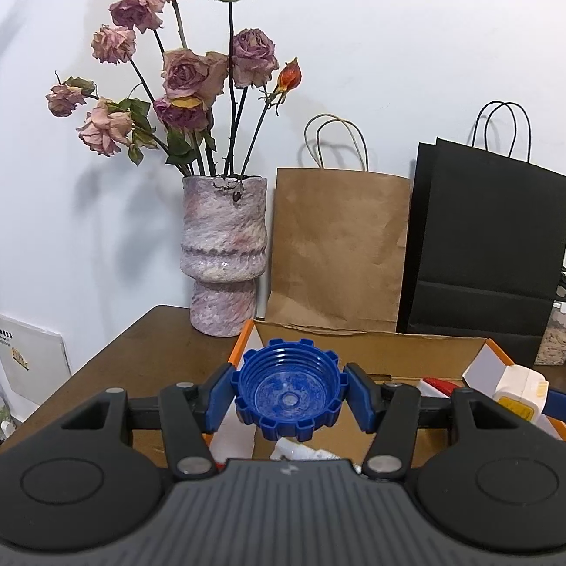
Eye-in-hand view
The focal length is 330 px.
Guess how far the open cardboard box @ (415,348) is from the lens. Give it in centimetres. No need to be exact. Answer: The open cardboard box @ (415,348) sits about 40 centimetres away.
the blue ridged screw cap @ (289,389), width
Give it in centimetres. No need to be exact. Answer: Somewhere near 5 centimetres.
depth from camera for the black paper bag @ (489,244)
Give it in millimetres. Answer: The camera is 391 millimetres from the black paper bag @ (489,244).
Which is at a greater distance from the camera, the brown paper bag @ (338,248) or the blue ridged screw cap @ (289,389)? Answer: The brown paper bag is deeper.
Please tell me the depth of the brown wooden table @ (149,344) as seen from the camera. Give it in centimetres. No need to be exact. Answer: The brown wooden table @ (149,344) sits about 45 centimetres away.
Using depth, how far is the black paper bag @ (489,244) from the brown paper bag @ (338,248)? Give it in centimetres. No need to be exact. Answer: About 22 centimetres apart.
